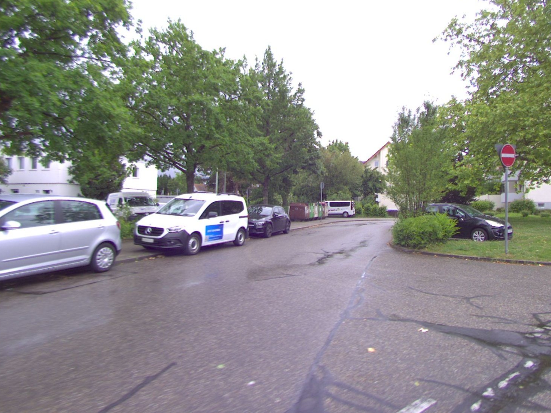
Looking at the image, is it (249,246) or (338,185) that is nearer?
(249,246)

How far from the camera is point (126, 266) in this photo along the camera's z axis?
864cm

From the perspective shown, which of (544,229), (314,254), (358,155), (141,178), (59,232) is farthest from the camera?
(358,155)

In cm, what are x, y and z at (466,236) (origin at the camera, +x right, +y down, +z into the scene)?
(724, 108, 1380)

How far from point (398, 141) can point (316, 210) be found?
2003 cm

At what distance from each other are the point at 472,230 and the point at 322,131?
91.3 feet

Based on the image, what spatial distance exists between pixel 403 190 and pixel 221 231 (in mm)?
6807

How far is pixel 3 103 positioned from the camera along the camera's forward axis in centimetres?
1076

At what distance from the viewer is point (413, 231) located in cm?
1162

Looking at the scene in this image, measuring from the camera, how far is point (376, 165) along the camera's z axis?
70.9 m

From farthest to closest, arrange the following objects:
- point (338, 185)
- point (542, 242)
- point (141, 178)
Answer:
1. point (338, 185)
2. point (141, 178)
3. point (542, 242)

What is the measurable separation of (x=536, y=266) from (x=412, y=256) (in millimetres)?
2901

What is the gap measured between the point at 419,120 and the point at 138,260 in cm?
1034

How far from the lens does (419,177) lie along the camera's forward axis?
41.1 ft

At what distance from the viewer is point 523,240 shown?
1223 centimetres

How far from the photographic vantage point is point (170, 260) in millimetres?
9656

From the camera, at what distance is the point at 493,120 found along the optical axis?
61.2ft

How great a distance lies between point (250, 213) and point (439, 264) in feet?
31.7

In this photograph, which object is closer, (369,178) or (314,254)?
(314,254)

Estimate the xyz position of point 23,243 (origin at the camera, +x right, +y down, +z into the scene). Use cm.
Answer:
(-431, 61, 656)

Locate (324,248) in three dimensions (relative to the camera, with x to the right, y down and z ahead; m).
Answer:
(1.60, 1.32, 12.13)

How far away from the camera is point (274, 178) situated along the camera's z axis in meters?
32.2

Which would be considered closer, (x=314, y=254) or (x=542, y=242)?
(x=314, y=254)
